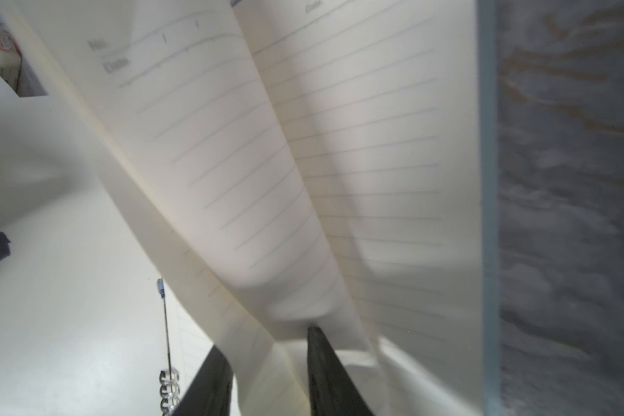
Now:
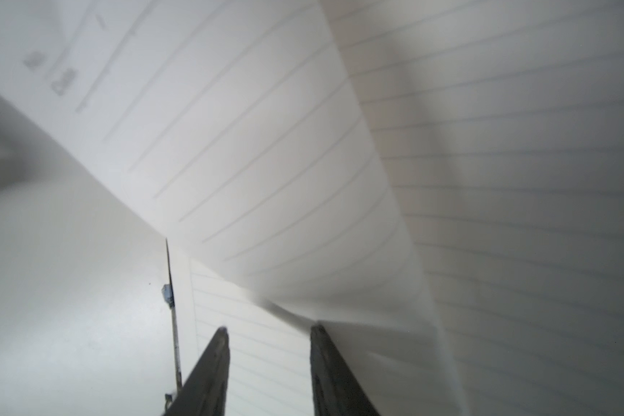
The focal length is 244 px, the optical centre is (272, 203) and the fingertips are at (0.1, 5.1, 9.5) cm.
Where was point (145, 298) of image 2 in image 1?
[143, 292]
